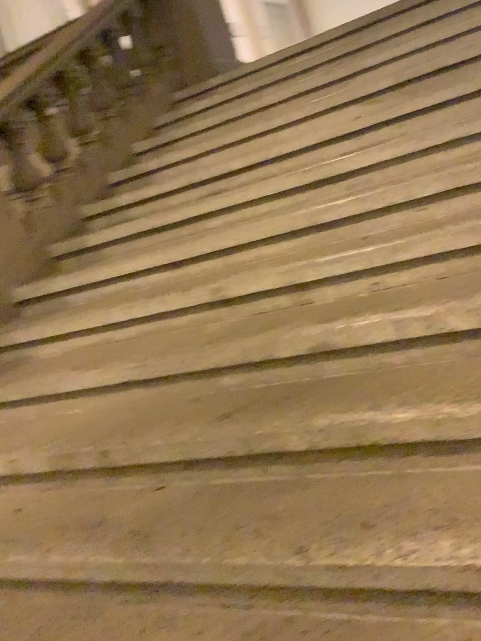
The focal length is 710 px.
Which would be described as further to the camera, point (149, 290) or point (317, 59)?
point (317, 59)

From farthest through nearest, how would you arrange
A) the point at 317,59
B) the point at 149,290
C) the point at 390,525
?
1. the point at 317,59
2. the point at 149,290
3. the point at 390,525

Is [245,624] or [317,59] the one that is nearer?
[245,624]

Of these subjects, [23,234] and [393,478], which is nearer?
[393,478]

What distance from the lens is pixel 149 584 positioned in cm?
188

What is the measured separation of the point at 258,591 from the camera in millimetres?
1687

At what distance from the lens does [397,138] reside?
2850mm

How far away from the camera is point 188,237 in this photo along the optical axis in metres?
3.18

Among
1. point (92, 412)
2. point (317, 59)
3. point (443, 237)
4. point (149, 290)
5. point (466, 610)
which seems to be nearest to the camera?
point (466, 610)

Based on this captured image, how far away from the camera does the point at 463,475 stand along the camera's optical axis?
159 centimetres

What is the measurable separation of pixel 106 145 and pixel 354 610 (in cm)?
343

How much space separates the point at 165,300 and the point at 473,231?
4.11ft

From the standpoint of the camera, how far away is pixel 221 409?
2.16m

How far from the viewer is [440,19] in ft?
12.1

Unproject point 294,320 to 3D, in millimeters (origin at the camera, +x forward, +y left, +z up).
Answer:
(2307, -177, 1)

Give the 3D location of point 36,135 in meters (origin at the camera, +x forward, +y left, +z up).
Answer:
(3.85, 1.12, 1.02)

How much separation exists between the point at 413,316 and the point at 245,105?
8.29 ft

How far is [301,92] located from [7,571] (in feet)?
9.42

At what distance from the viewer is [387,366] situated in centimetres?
194

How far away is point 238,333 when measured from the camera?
2445 mm

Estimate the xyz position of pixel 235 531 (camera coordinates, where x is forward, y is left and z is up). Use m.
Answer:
(1.74, 0.01, -0.51)

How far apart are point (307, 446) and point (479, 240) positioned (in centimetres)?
85

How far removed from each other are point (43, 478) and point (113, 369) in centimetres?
49
